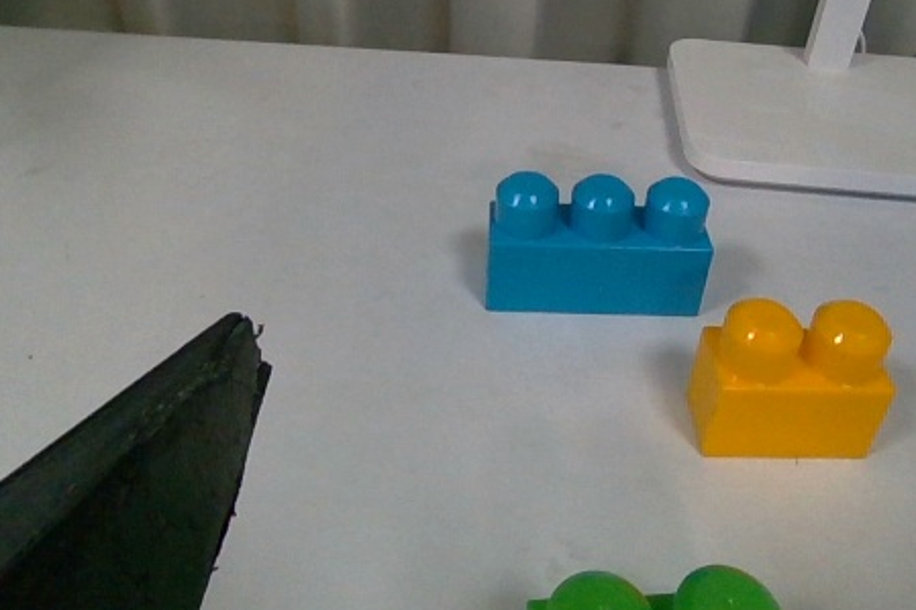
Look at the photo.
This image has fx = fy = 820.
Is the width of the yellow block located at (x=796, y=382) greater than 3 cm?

Yes

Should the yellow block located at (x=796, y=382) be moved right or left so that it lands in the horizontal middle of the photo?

Left

